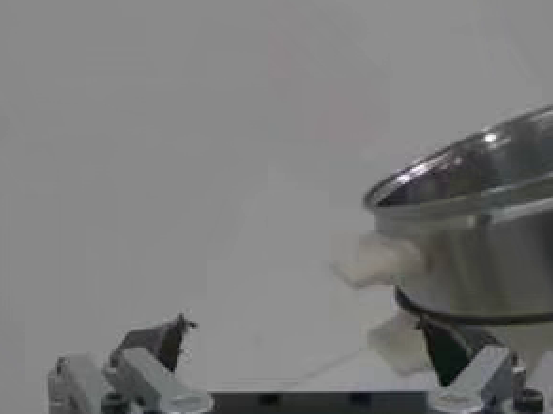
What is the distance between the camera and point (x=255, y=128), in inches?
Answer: Approximately 28.1 in.
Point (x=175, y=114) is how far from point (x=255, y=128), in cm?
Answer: About 9.2 cm apart.
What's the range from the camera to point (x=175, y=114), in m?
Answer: Approximately 0.689 m.
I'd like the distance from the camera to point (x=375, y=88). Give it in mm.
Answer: Estimated at 754 mm.
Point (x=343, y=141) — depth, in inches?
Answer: 29.4 in, roughly.
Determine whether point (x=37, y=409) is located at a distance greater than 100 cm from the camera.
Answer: No
